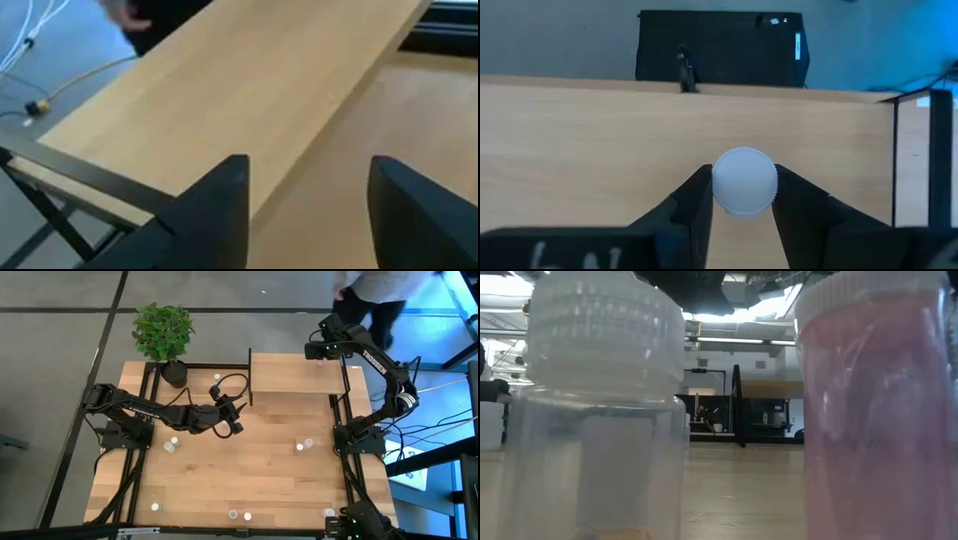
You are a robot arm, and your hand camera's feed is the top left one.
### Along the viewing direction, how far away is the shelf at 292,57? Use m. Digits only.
0.360

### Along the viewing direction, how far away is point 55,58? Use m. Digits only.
3.089

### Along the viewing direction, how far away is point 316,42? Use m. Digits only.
0.366

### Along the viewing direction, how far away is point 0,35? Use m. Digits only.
3.670

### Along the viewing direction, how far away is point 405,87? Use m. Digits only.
0.534

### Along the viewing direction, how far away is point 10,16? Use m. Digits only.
3.984

